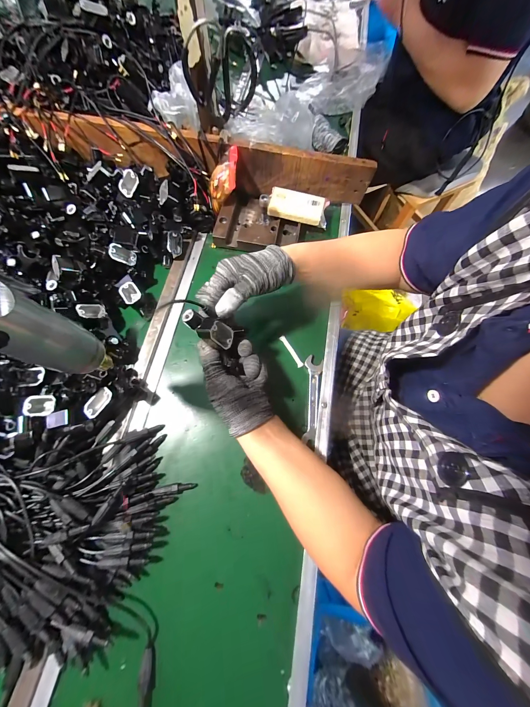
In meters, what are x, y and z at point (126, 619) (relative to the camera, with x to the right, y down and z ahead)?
(-0.159, 0.306, 0.286)

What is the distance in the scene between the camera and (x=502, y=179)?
145.2 cm

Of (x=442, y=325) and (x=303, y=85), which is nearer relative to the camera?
(x=442, y=325)

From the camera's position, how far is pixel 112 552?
28.2 cm

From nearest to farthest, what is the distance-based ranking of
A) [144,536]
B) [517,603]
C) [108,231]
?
1. [517,603]
2. [144,536]
3. [108,231]

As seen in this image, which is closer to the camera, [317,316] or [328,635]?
[317,316]

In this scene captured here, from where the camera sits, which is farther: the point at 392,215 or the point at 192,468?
the point at 392,215

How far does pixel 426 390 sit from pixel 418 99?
0.821 metres

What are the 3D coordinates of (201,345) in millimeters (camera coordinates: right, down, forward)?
(-77, -10, 296)

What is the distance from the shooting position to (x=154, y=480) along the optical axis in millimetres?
332

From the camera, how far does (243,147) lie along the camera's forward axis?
0.399 m

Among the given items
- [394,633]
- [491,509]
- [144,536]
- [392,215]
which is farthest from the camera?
[392,215]

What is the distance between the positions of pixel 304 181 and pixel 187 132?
0.695 feet

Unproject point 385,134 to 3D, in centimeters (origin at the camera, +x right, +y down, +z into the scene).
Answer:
(31.9, -58.1, 64.2)

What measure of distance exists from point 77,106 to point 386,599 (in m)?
0.801

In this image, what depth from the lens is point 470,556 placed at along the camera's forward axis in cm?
14.9

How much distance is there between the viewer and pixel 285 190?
439 mm

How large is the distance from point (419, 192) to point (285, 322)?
71.9 cm

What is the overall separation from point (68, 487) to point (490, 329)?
1.502 ft

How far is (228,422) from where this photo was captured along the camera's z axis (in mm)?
283

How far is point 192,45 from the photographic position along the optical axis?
30.9 cm

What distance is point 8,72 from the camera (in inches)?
17.42

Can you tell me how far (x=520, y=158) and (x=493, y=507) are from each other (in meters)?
2.306
